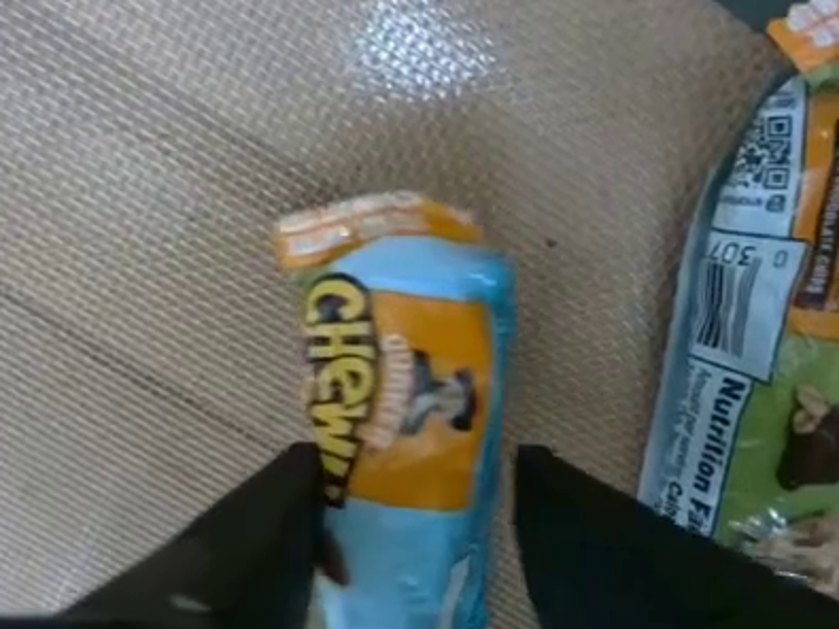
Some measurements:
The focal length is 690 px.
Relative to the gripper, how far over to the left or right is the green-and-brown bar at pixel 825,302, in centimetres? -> 5.1 centimetres to the right
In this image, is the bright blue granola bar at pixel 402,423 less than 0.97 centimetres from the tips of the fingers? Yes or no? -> no
